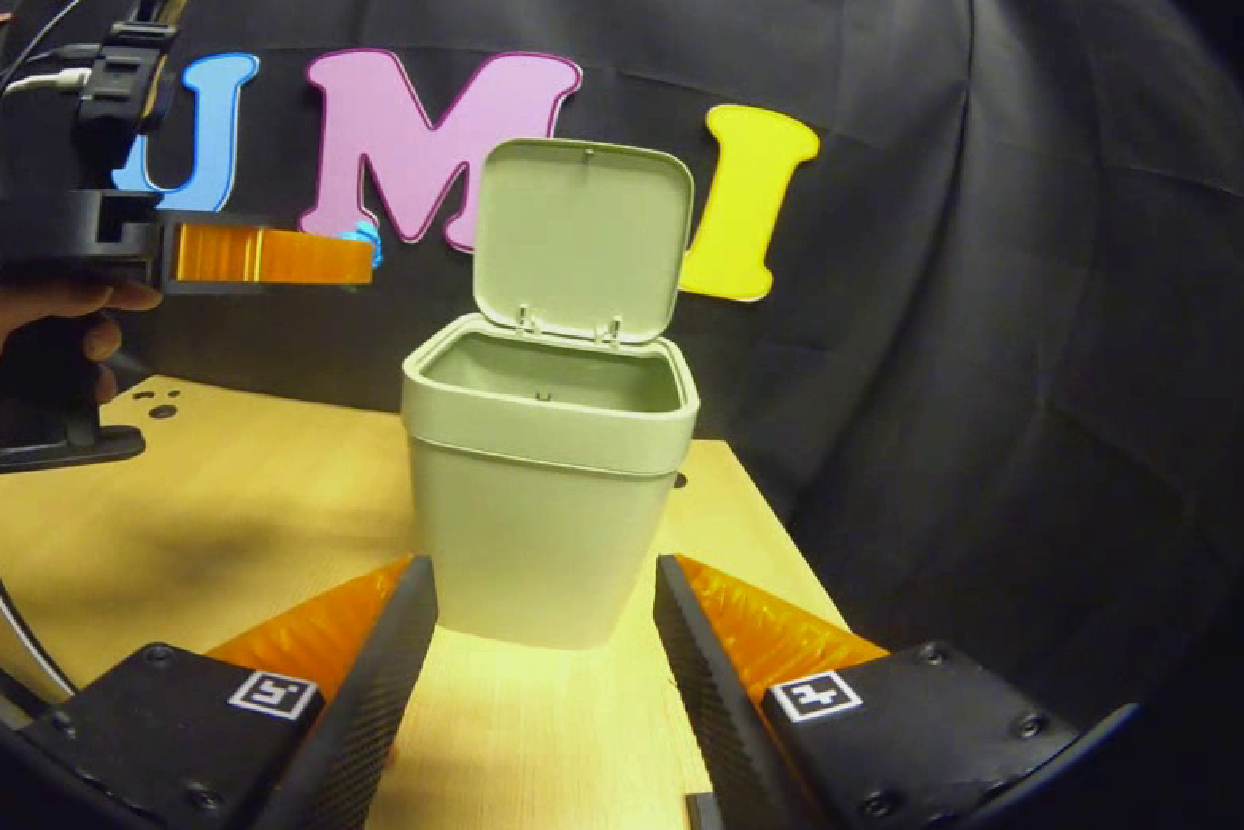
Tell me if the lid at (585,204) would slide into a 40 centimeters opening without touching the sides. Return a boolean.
True
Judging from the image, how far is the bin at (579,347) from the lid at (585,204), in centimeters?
15.2
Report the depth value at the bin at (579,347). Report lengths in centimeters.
48.3
